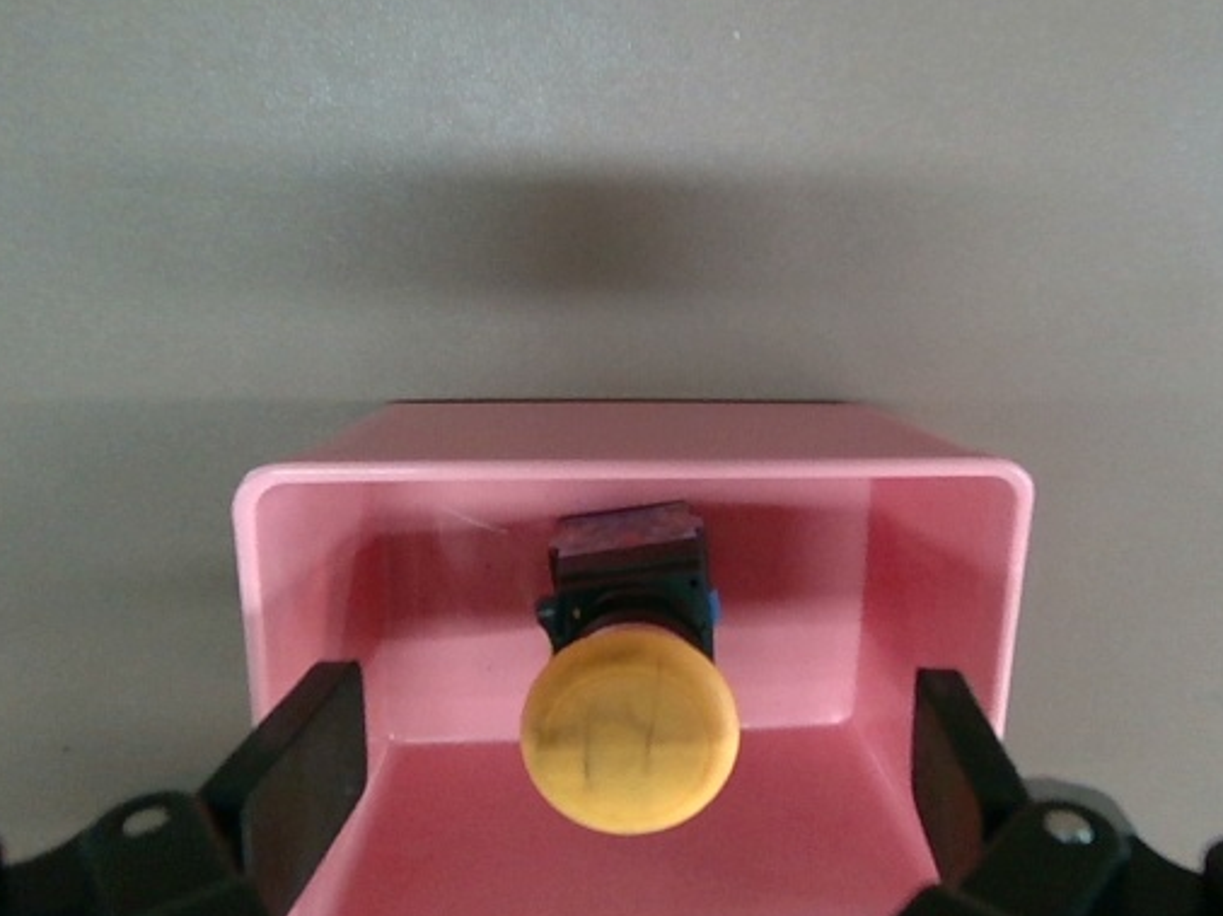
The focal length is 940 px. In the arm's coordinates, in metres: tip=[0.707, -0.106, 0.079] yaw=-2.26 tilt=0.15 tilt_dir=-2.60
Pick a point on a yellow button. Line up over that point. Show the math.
Yellow button: at (627, 731)
Where the gripper would land: (647, 692)
Offset right in the picture ≈ -0.004 m
Offset up in the picture ≈ -0.006 m
Picture right, in the arm's axes = (cos(yaw), sin(yaw)) = (cos(-2.26), sin(-2.26)) = (-0.636, -0.772)
Picture up, in the arm's axes = (-sin(yaw), cos(yaw)) = (0.772, -0.636)
Move = offset right × picture right + offset up × picture up = -0.004 × (-0.636, -0.772) + (-0.006) × (0.772, -0.636) = (-0.002, 0.007) m
New position = tip + move = (0.707, -0.106) + (-0.002, 0.007) = (0.705, -0.099) m
Length of the move = √((-0.002)² + 0.007²) = 0.007 m
Already lined up (within 0.02 m)? 0.007 < 0.02, so yes
